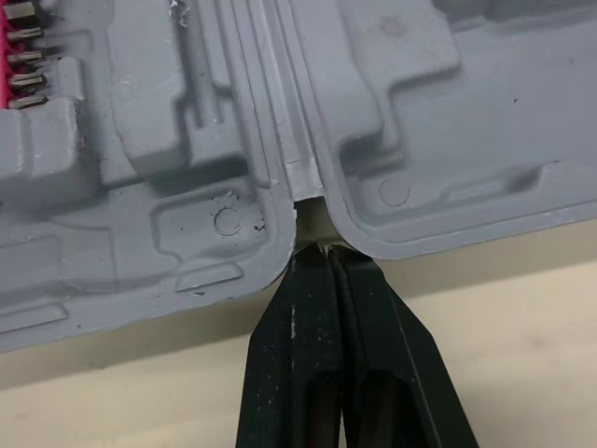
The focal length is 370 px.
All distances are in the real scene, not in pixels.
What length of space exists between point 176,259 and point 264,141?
4.0cm

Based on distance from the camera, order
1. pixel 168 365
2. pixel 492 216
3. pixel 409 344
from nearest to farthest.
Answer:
1. pixel 409 344
2. pixel 492 216
3. pixel 168 365

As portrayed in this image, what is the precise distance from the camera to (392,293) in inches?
2.90

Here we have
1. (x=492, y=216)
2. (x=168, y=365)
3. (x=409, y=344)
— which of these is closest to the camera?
(x=409, y=344)

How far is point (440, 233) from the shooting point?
8.4 centimetres

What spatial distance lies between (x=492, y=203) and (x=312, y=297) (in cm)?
5.0

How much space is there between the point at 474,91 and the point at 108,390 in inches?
5.43

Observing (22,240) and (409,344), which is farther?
(22,240)

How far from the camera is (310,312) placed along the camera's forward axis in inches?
2.59

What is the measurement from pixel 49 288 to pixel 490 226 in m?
0.11

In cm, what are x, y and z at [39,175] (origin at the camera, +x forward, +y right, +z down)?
(9.3, -6.7, -1.3)

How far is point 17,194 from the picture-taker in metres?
0.10

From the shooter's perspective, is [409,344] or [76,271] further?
[76,271]

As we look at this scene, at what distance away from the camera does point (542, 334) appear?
101 mm

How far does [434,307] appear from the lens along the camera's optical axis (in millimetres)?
103

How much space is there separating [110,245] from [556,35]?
145 mm

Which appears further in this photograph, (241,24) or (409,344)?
(241,24)

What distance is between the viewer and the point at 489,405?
0.318 feet

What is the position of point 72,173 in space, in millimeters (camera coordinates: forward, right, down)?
(95, -60, -14)

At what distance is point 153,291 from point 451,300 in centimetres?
8.0

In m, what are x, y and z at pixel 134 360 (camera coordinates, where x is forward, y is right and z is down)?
(0.107, -0.049, 0.040)

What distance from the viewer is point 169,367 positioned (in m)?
0.10

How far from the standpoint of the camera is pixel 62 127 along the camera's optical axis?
96mm
